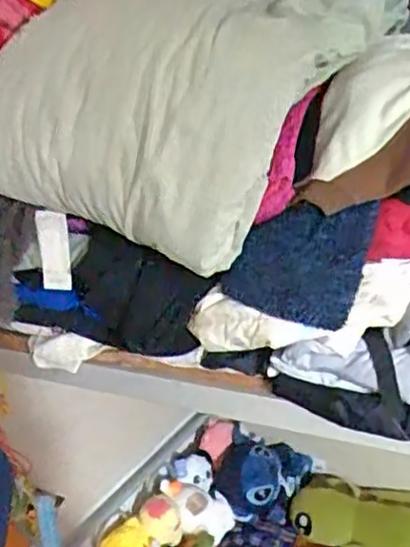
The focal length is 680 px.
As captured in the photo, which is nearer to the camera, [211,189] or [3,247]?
[211,189]

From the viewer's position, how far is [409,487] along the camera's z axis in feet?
6.353

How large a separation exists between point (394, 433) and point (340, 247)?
0.251m

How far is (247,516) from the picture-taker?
77.70 inches

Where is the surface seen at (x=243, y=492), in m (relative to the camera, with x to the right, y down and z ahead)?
(0.114, 0.658, 2.007)

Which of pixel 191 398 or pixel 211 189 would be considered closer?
pixel 211 189

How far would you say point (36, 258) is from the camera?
1178 mm

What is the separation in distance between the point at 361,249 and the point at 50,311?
0.572m

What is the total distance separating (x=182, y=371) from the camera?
108.1cm

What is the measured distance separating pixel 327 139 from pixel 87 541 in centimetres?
121.4

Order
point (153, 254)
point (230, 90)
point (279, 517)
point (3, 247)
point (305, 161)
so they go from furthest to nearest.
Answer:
point (279, 517), point (3, 247), point (153, 254), point (305, 161), point (230, 90)

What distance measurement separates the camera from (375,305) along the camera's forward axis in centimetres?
89.7

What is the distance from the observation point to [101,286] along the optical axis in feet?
3.771

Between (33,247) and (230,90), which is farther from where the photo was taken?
(33,247)

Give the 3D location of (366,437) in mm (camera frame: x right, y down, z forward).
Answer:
(219, 222, 908)

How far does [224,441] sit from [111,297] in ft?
3.662

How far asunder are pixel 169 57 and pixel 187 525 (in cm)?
138.3

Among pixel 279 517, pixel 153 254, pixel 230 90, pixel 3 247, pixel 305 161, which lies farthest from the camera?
pixel 279 517

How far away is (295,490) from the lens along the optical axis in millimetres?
1983

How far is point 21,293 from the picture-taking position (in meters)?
1.213

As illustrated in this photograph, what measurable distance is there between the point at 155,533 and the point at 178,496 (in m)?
0.159

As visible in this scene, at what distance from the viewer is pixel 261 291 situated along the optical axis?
0.943 meters

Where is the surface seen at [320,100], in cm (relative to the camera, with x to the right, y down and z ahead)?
(16.1, -24.1, 97.7)
